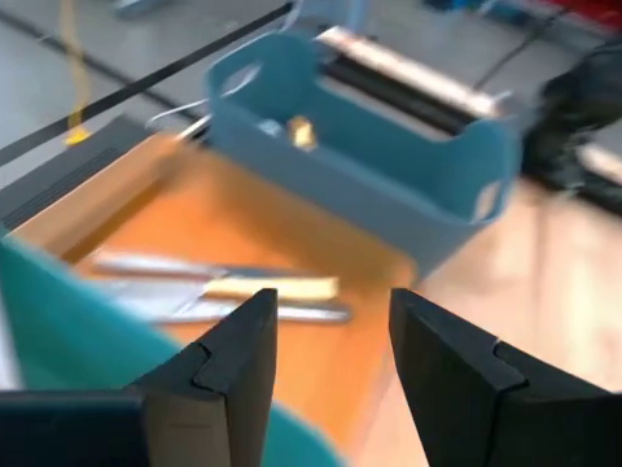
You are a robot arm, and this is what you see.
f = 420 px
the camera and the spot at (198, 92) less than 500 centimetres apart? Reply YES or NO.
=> YES
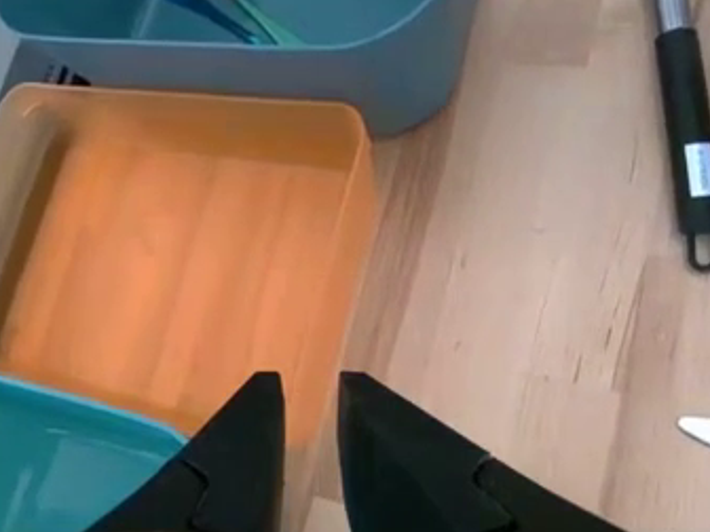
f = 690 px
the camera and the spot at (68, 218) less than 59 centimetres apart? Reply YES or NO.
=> YES
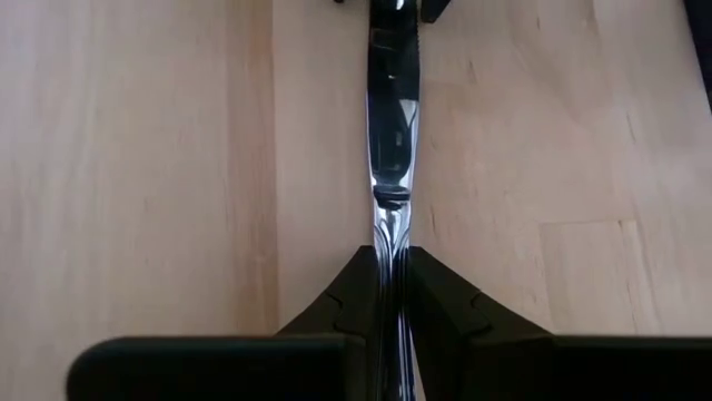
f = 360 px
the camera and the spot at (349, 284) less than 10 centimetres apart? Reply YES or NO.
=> YES
